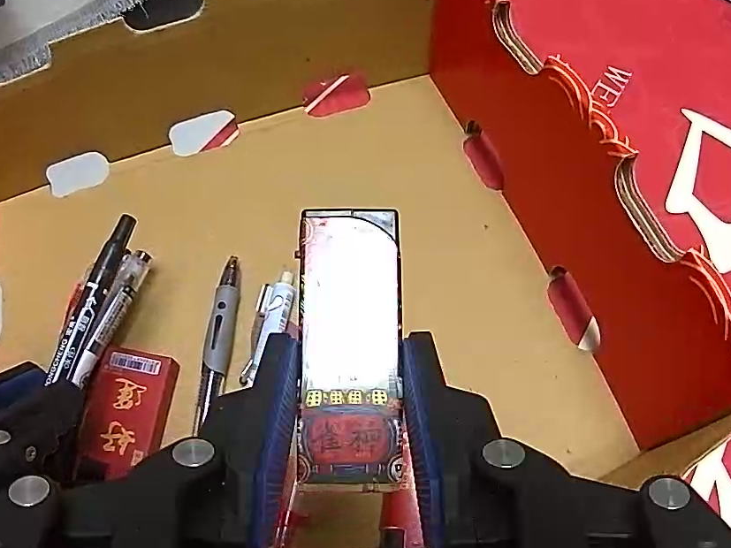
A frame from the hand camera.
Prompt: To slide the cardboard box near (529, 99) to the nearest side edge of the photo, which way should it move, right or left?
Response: Right

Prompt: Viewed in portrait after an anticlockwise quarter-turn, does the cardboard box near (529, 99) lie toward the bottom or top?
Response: Top

